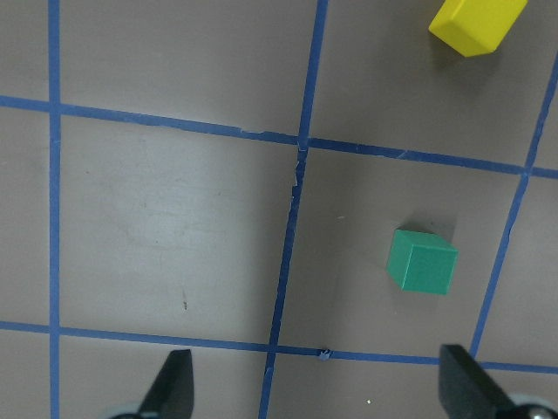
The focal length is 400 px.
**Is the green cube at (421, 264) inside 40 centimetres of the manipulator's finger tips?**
yes

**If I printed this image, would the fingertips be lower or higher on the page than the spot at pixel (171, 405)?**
higher

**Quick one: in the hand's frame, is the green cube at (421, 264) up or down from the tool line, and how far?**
down 2.1 centimetres

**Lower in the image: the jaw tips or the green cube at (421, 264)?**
the jaw tips

